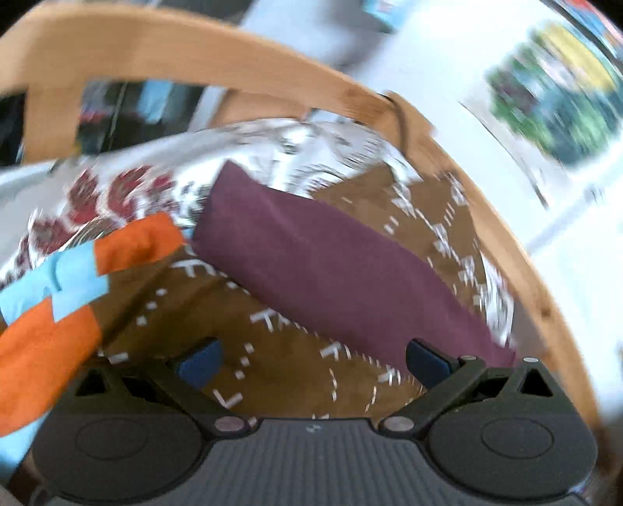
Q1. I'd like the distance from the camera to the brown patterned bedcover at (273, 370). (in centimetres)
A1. 17.1 centimetres

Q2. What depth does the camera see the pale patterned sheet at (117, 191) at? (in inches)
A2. 5.7 inches

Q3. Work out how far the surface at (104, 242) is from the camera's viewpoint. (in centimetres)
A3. 11.8 centimetres

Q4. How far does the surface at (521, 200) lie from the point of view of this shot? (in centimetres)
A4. 42.9 centimetres

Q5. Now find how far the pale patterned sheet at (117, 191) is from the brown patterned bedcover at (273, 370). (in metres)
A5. 0.151 metres

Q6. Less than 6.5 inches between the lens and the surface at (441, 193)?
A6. No

